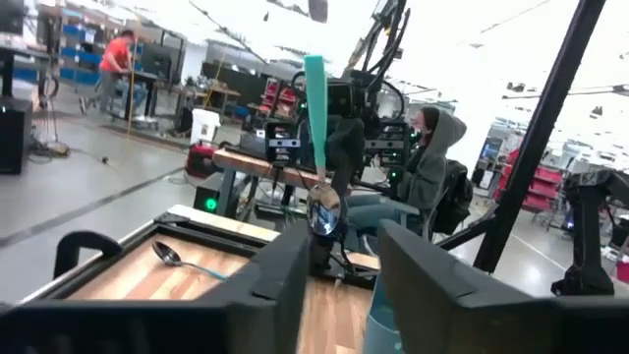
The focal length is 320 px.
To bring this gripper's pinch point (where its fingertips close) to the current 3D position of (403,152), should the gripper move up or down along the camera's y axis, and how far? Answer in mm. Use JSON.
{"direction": "up", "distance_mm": 53}

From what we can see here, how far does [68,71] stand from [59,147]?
1.941 meters

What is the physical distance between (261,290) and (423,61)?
5.346 metres

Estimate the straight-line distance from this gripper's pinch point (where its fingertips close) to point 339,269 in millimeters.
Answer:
638

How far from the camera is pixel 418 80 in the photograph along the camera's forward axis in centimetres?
486.8

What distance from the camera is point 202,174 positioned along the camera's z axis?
3648mm

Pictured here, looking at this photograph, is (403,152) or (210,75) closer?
(403,152)

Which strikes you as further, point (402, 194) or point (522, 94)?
point (522, 94)

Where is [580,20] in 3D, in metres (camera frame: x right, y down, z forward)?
(0.498, -0.301, 0.595)

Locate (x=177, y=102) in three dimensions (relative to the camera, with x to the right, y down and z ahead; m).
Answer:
(-2.212, -1.220, 5.038)

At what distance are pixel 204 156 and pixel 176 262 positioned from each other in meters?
3.128

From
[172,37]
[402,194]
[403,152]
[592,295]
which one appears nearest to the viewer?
[403,152]

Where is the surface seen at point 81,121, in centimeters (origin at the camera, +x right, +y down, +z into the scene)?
(-370.4, -91.3, 495.3)

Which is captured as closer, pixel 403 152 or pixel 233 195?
pixel 403 152

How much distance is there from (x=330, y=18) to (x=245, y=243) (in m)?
5.041

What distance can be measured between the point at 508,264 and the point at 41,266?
411.3 cm

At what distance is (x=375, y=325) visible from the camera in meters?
0.467

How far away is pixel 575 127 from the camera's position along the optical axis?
4.603 metres

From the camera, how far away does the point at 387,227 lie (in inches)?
3.86

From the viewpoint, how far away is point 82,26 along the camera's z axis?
14.862ft

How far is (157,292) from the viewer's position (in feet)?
1.719

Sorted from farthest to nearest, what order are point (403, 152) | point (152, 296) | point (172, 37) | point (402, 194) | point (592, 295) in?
point (172, 37)
point (402, 194)
point (592, 295)
point (152, 296)
point (403, 152)

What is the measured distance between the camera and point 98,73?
4724 mm

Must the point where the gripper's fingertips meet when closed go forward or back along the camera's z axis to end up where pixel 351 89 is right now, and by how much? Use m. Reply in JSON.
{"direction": "forward", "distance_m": 0.298}

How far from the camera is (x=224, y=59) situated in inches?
196.07

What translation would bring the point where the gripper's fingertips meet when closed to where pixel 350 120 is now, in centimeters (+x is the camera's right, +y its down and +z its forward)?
(3.2, -9.2, 28.2)

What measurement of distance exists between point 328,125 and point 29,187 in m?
3.239
